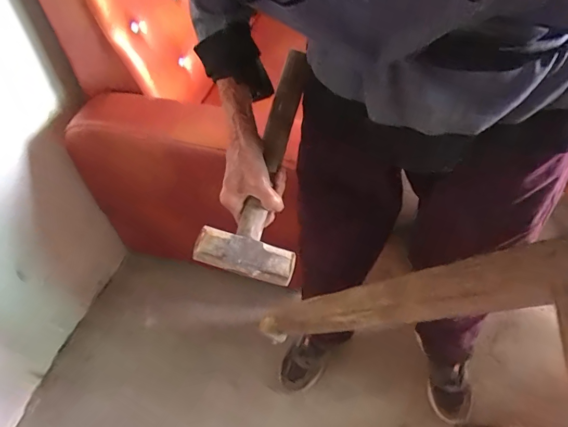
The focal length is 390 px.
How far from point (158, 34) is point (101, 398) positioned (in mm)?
900

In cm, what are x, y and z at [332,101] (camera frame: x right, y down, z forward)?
(7.9, -18.1, 63.2)

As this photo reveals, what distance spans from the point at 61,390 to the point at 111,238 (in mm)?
417

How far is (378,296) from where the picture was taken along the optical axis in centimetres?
52.2

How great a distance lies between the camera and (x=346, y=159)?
0.67 m

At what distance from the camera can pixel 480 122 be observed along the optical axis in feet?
1.33

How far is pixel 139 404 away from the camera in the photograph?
99.9 cm

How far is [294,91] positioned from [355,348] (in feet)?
2.55

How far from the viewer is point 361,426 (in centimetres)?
98.0

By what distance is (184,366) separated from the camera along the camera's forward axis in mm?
1073

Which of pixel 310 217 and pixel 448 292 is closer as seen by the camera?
pixel 448 292

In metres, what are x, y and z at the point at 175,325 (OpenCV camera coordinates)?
(-0.311, 0.322, 1.122)

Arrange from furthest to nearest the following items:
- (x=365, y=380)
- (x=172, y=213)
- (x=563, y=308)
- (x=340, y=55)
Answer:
(x=172, y=213) > (x=365, y=380) > (x=340, y=55) > (x=563, y=308)

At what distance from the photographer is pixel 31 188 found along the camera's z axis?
876 mm

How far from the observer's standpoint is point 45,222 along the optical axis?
94.5 cm

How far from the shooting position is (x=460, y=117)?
408 mm

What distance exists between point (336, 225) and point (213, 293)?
642mm

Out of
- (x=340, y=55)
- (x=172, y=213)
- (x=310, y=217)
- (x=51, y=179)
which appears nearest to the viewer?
(x=340, y=55)

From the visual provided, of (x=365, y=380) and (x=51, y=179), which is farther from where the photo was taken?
(x=365, y=380)

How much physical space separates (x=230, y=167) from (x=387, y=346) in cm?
79.5

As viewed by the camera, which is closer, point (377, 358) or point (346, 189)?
point (346, 189)

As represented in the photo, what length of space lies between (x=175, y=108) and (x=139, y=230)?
0.39 m

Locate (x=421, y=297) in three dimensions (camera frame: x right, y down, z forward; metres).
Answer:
(0.161, 0.098, 0.457)
